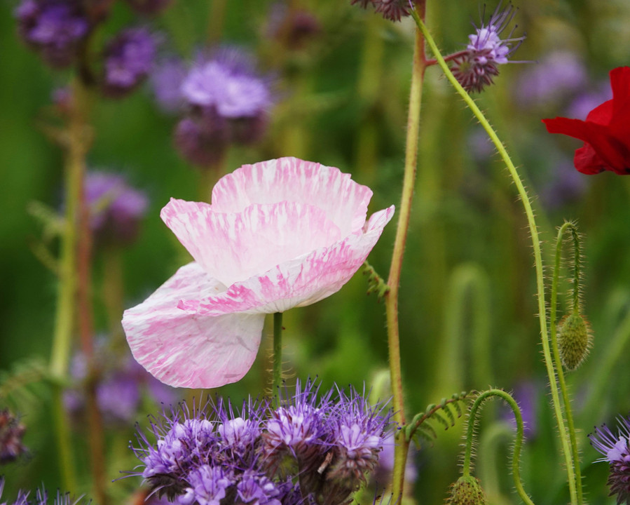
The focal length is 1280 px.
From where the picture was taken, the point at <479, 76> is about 36.9 centimetres away.
The point at <229, 199> lies at roughly 37.0 centimetres from the camera.
The direct distance between the pink-streaked petal at <297, 278> and the purple phacelia flower at <356, 440> works out to 4.5 centimetres.
A straight line from the seed pod at <574, 340> to the pink poppy flower at <251, 267> would be 9.2 centimetres long.
The pink poppy flower at <251, 267> lies at roughly 35.3 centimetres from the camera.
Taking depth into account, the point at <235, 325> and the point at <229, 199> are 3.7 centimetres apart.
The 3D distance between the point at <479, 76> and the point at <167, 365> comes to 12.2 centimetres.
